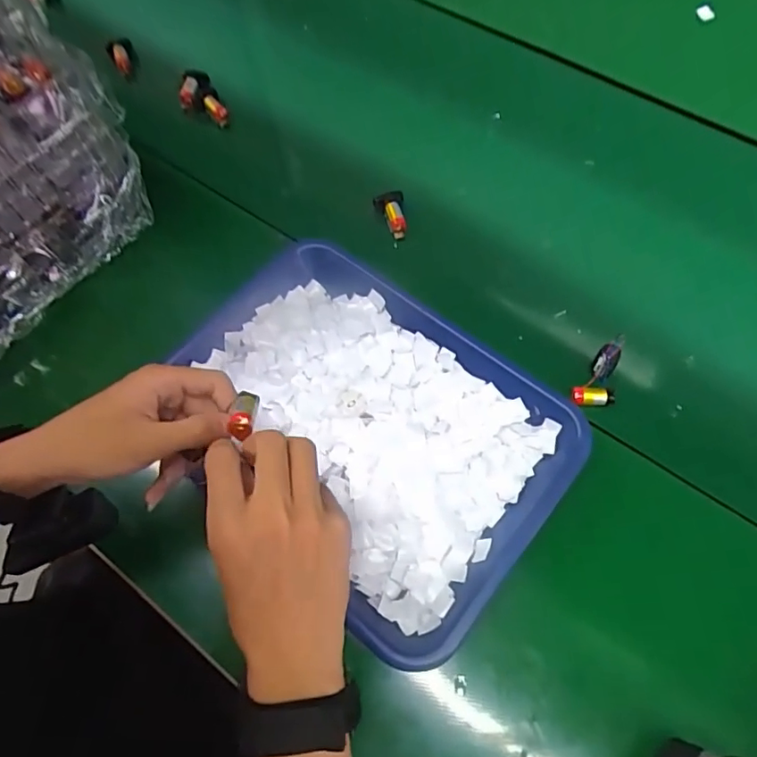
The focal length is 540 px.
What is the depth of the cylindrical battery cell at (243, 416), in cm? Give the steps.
Endpoints: (249, 392), (236, 440)
Physical size: about 3.2 cm
Apparent size = sqrt((249 - 236)^2 + (440 - 392)^2) = 50 px
Depth = focal length * physical size / apparent size = 540 * 3.2 / 50 = 34.6 cm
